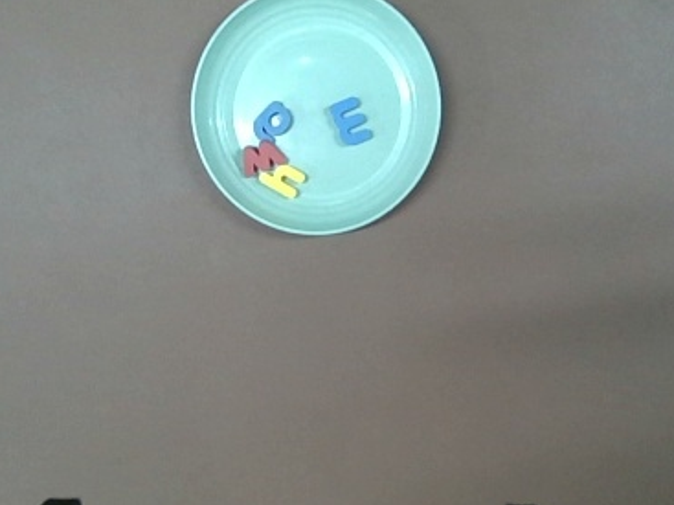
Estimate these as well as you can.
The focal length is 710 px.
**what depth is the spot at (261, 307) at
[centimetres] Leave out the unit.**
61

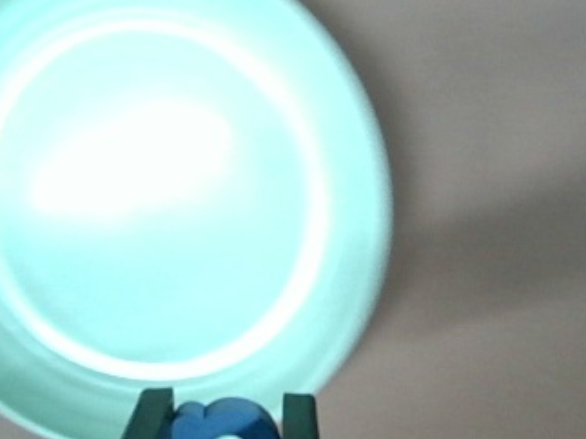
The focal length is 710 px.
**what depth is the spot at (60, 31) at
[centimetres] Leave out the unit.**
27

